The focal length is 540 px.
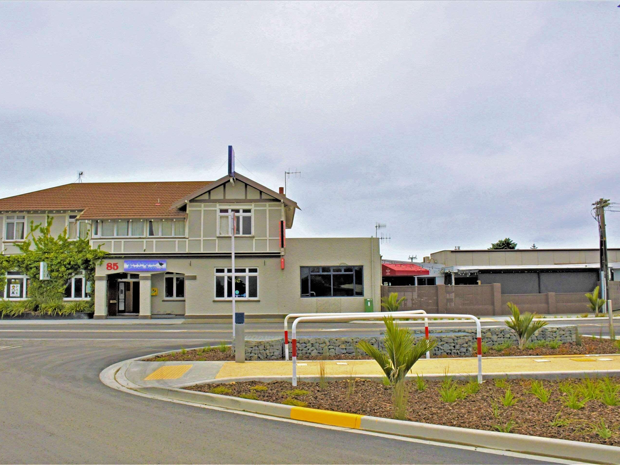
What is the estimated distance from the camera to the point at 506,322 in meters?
14.7

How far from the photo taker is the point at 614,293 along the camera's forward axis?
3734cm

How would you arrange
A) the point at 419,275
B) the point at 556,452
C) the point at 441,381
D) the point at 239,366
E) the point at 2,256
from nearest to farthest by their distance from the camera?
the point at 556,452, the point at 441,381, the point at 239,366, the point at 2,256, the point at 419,275

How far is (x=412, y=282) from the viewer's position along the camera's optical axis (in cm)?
4297

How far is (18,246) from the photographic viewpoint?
1284 inches

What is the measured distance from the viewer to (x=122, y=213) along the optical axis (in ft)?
104

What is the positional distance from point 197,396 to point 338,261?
74.3 ft

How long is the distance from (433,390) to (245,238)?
23.1 meters

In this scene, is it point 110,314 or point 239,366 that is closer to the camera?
point 239,366

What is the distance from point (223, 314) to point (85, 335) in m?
10.2

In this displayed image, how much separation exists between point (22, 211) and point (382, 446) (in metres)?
32.7

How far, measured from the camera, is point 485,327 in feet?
61.9

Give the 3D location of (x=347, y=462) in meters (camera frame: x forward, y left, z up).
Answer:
(6.02, -0.42, -2.57)

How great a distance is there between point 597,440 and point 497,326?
56.9 ft

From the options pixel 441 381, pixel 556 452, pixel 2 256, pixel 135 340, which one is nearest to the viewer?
pixel 556 452

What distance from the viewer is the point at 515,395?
869 cm

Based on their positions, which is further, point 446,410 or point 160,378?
point 160,378

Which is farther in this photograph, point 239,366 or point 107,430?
point 239,366

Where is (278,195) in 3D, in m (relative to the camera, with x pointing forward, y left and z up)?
(31.31, 1.83, 2.18)

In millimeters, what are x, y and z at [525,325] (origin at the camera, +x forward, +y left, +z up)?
(14483, -5794, -2501)

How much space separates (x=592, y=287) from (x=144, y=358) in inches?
1412

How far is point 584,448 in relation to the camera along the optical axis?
6174 mm

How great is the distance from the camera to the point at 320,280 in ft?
104
